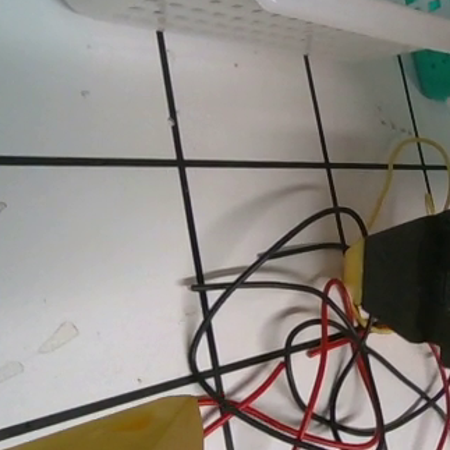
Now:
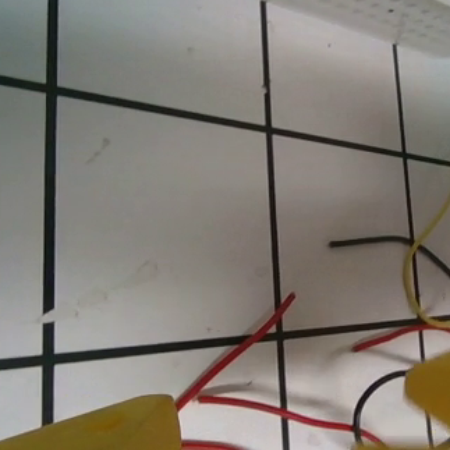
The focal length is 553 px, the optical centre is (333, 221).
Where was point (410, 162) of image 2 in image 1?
[334, 171]
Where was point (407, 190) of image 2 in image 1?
[334, 198]
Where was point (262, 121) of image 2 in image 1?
[173, 155]
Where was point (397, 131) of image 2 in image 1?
[318, 143]
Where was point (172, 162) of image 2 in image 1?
[78, 214]
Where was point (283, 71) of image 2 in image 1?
[189, 100]
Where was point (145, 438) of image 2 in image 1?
on the gripper
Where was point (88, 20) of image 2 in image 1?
out of view
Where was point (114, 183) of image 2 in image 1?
[17, 247]
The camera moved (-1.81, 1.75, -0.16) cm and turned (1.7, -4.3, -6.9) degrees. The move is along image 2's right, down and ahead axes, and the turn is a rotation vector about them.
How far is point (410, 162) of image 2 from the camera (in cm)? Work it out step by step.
In image 1: (334, 171)
Lens distortion: small
Without the rotation = (334, 171) rotated by (-1.7, 4.3, 6.9) degrees = (380, 190)
Shift in x = 380 − 410 = -30 px
Pixels from centre = 380 − 333 = 47 px
Depth = (focal length × move right − pixels from centre × move ahead) / shift = (553 × (-1.81) − 47 × (-0.16)) / (-30) = (-1000.93 − (-7.52)) / (-30) = -993.41 / (-30) = 33.1 cm
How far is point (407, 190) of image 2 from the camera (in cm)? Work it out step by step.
In image 1: (334, 198)
Lens distortion: small
Without the rotation = (334, 198) rotated by (-1.7, 4.3, 6.9) degrees = (377, 217)
Shift in x = 377 − 407 = -30 px
Pixels from centre = 377 − 333 = 44 px
Depth = (focal length × move right − pixels from centre × move ahead) / shift = (553 × (-1.81) − 44 × (-0.16)) / (-30) = (-1000.93 − (-7.04)) / (-30) = -993.89 / (-30) = 33.1 cm
